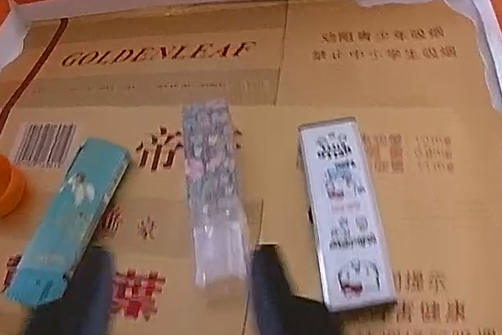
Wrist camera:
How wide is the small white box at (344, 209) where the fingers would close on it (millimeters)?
25 mm
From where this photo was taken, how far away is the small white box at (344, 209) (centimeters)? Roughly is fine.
18 cm
